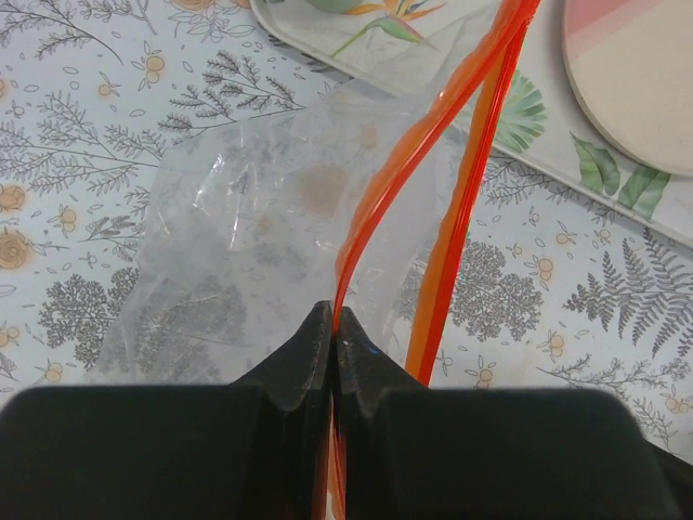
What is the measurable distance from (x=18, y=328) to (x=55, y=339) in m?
0.03

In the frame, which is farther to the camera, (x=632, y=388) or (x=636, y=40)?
(x=632, y=388)

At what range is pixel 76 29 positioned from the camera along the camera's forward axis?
31.1 cm

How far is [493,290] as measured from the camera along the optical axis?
324mm

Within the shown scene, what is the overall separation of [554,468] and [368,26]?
33.8cm

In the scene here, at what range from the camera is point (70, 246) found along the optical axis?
12.42 inches

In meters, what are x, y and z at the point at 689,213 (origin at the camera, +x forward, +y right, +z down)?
(0.321, 0.269, -0.038)

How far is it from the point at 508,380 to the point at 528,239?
10.9 centimetres

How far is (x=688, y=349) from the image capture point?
0.33 m

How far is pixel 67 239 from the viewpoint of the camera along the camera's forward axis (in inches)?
12.41

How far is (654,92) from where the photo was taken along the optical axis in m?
0.30

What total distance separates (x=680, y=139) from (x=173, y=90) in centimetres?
37.5

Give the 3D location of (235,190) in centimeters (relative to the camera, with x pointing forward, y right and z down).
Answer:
(31.7, -7.6, -5.5)

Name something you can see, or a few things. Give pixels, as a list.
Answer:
- red-orange zipper [406,163]
- clear zip-top bag [260,217]

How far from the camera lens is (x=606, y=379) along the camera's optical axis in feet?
1.08

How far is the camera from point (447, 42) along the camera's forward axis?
31.0 centimetres
